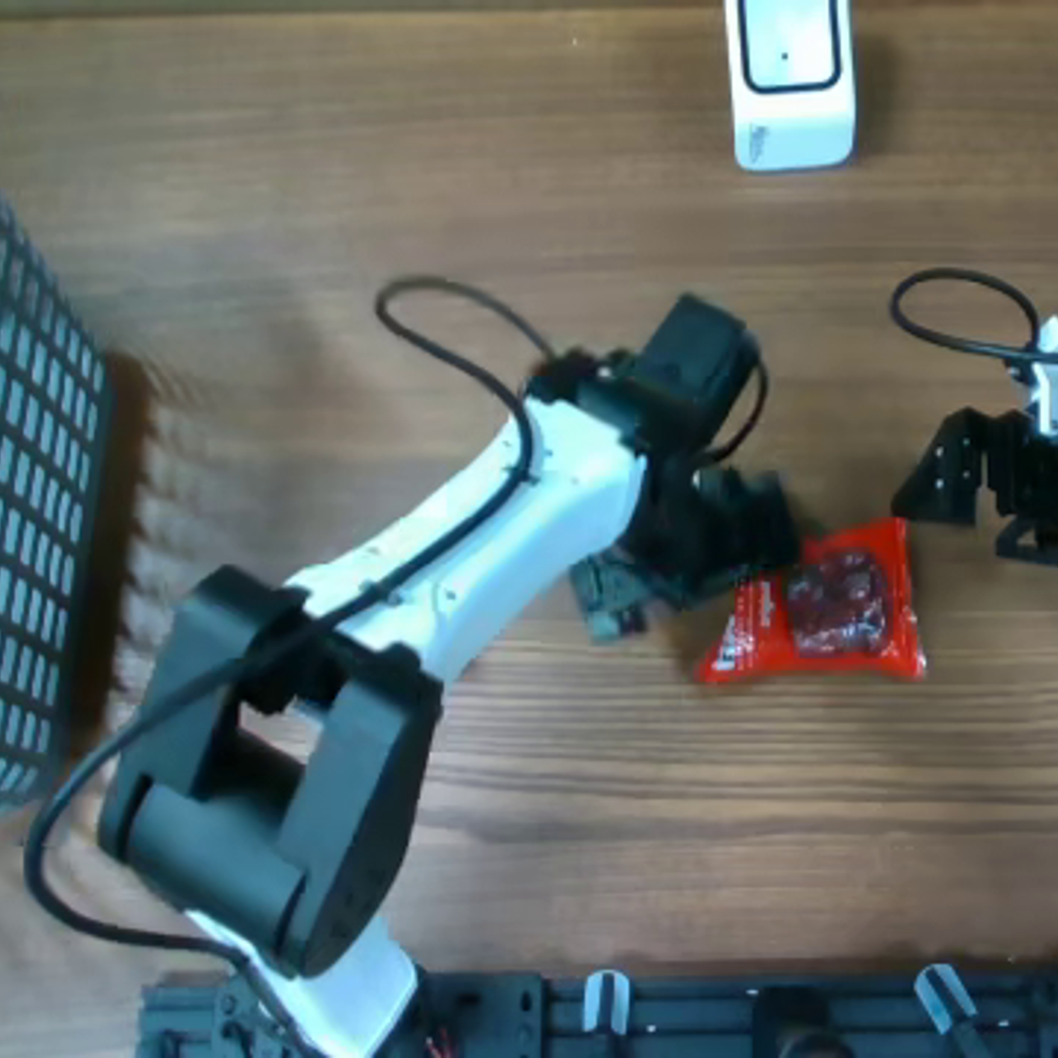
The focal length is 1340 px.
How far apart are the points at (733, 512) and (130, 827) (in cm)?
39.9
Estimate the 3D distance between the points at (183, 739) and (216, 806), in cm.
2.7
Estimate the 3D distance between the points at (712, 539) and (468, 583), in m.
0.28
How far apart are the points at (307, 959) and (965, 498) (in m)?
0.46
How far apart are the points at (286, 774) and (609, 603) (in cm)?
31.5
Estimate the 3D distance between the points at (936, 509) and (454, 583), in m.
0.37
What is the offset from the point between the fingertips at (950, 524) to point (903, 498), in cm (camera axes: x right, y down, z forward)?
-3.5, -1.6, -3.8
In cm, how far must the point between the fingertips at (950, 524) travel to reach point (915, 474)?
6.1
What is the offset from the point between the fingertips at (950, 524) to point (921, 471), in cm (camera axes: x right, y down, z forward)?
-2.6, -3.2, -5.0
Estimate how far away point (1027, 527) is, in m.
0.88
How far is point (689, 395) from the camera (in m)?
0.69
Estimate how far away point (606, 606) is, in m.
0.78
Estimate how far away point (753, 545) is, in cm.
77.4
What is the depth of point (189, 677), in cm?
45.5
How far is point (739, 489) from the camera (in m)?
0.79
